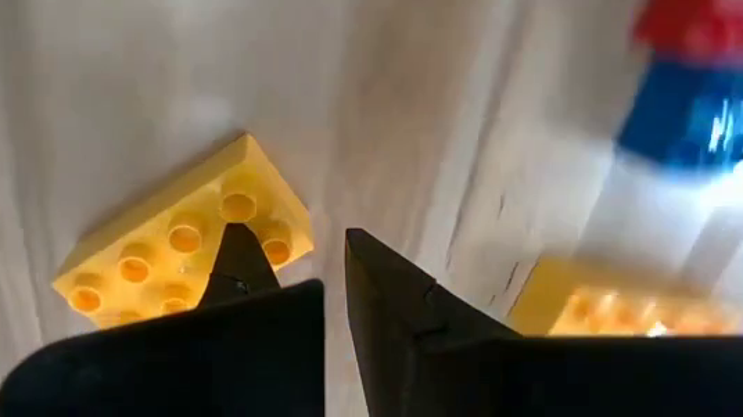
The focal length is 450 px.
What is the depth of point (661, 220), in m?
0.154
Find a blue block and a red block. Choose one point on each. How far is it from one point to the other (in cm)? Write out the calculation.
Blue block: at (684, 126), depth ≈ 12.1 cm
Red block: at (691, 24), depth ≈ 10.9 cm
Gap in the image plane ≈ 2.5 cm
Depth gap = 12.1 - 10.9 = 1.2 cm
Straight-line distance = sqrt(gap in the image plane^2 + depth gap^2) = sqrt(2.5^2 + 1.2^2) = 2.8 cm
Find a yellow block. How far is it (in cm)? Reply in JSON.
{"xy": [136, 269], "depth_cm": 12.3}
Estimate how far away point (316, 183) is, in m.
0.135
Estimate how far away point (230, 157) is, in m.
0.119
